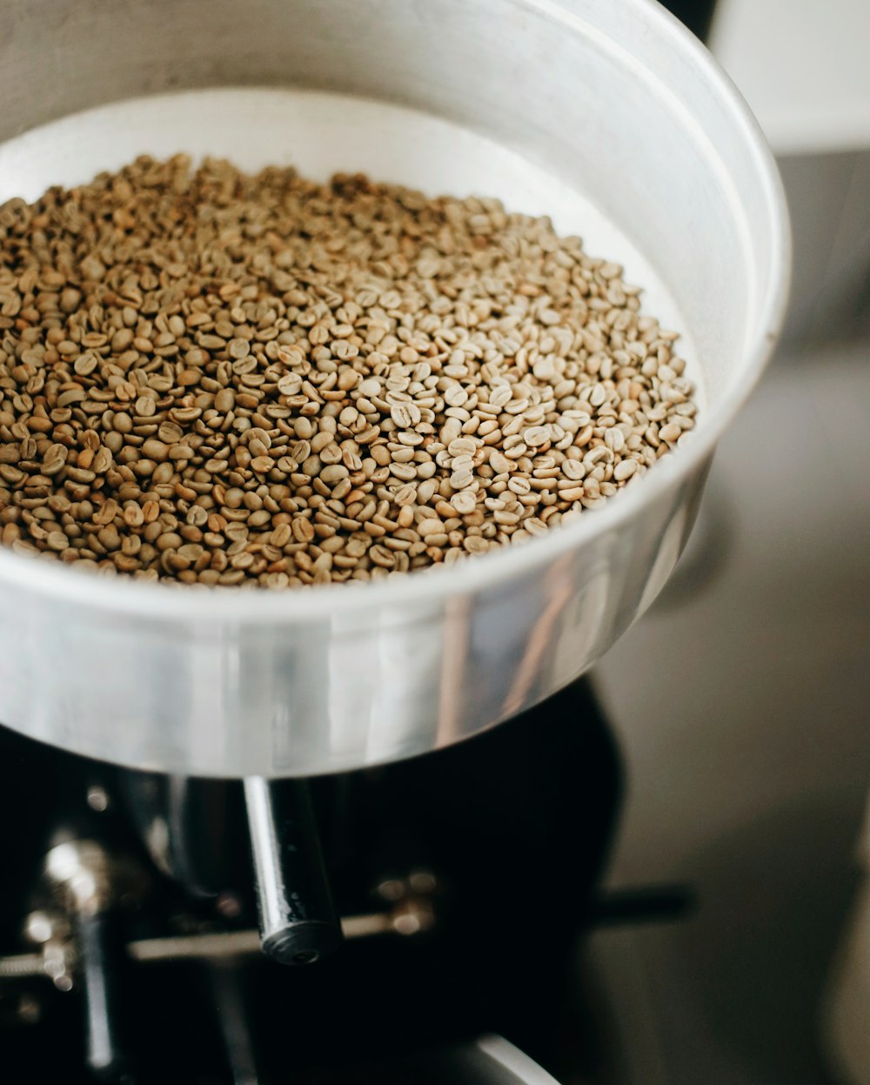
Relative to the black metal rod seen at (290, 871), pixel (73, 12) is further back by 4.2 inches.
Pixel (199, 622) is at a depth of 18.4 inches.
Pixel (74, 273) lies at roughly 30.2 inches from the camera.
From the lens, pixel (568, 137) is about 28.9 inches away.
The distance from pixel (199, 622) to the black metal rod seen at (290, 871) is 6.2 inches.
